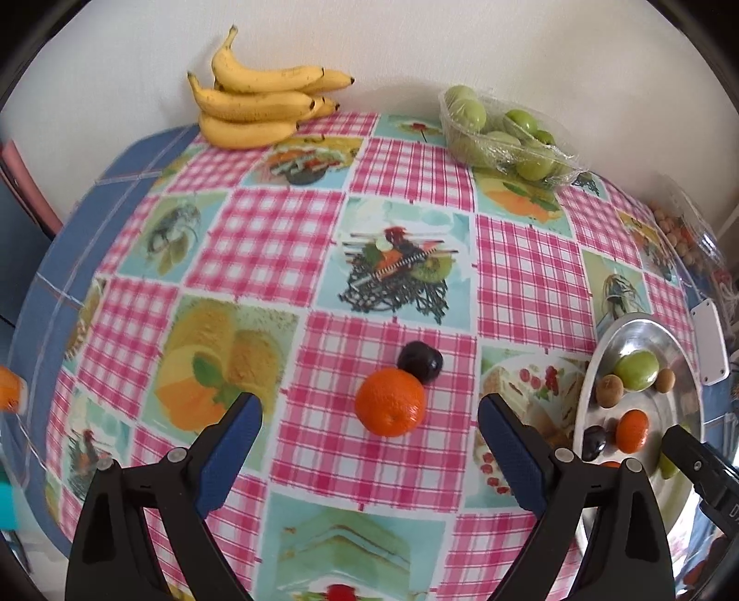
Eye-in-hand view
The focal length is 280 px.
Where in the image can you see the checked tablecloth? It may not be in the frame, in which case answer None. x=273, y=241
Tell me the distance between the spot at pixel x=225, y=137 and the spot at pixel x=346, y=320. roughly 30.9cm
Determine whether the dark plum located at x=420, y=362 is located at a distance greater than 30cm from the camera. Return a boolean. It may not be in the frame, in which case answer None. false
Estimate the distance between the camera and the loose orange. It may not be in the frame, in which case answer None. roughly 14.5cm
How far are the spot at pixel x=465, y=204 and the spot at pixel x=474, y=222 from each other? roughly 2.3cm
